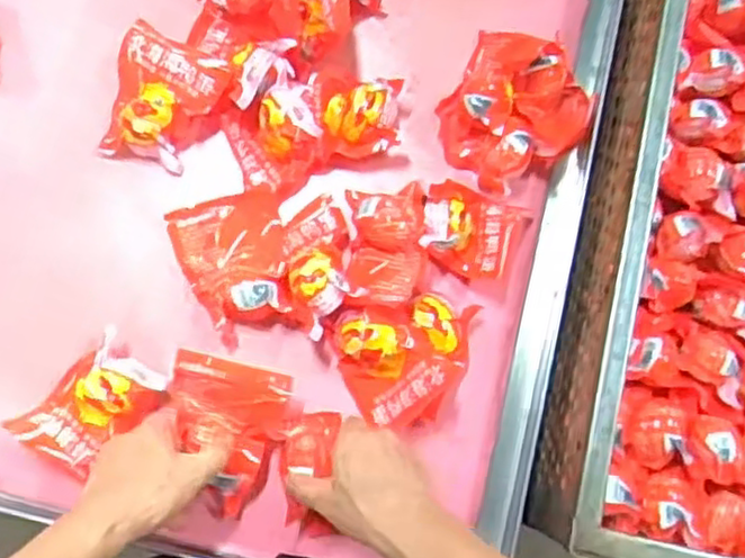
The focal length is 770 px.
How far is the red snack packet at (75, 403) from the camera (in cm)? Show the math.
Edge pixels: (38, 455), (136, 359)
Actual span ≈ 11.2 cm
Apparent span = √((136 - 38)² + (455 - 359)²) = 137 px
Distance from the camera = focal length × actual span / apparent span = 770 × 11.2 / 137 = 62.9 cm
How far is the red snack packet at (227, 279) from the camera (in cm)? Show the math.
Edge pixels: (192, 206), (233, 350)
Actual span ≈ 12.7 cm
Apparent span = √((233 - 192)² + (350 - 206)²) = 150 px
Distance from the camera = focal length × actual span / apparent span = 770 × 12.7 / 150 = 65.2 cm
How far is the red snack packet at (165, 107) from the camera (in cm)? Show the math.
Edge pixels: (146, 22), (103, 155)
Actual span ≈ 12.2 cm
Apparent span = √((146 - 103)² + (155 - 22)²) = 140 px
Distance from the camera = focal length × actual span / apparent span = 770 × 12.2 / 140 = 67.1 cm
